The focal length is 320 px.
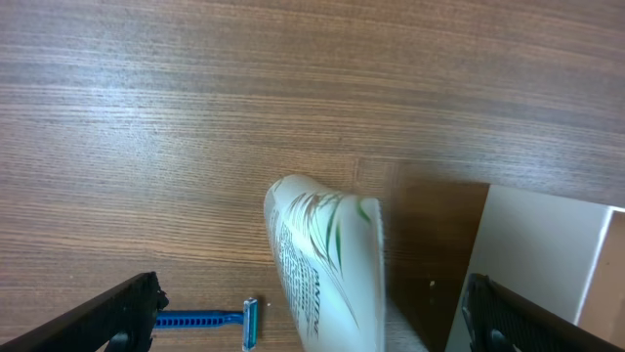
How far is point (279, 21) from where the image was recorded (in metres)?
0.251

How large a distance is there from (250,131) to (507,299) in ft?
0.711

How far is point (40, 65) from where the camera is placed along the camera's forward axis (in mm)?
233

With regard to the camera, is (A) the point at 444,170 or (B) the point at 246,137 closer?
(B) the point at 246,137

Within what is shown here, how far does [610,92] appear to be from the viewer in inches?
11.61

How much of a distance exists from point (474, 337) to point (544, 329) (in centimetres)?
3.0

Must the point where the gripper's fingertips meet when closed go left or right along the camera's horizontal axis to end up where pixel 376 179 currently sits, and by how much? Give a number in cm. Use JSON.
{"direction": "right", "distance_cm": 5.6}

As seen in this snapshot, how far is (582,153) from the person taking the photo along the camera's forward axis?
0.298 metres

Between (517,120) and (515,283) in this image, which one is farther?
(517,120)

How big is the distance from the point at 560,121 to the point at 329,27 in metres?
0.230

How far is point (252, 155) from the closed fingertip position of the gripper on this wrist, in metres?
0.179

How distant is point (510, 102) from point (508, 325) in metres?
0.267

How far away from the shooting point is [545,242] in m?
0.223

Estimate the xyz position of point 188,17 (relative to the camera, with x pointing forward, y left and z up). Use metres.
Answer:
(0.242, 0.096, 0.123)

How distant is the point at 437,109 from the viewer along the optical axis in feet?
0.902

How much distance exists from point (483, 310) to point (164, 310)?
0.260 meters

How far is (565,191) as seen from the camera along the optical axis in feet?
0.986

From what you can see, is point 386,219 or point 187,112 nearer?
point 187,112

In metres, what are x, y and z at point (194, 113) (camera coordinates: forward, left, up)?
(0.250, 0.094, 0.050)

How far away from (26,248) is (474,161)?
0.378m

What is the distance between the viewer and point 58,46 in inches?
9.17

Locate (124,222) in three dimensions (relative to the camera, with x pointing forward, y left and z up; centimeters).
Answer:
(25.2, 15.1, -3.7)

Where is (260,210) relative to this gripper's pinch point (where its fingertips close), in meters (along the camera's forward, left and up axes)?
(0.170, 0.043, 0.005)

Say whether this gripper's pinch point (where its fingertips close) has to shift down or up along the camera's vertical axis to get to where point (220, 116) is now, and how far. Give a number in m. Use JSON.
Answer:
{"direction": "up", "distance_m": 0.081}

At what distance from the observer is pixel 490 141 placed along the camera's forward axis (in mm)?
285
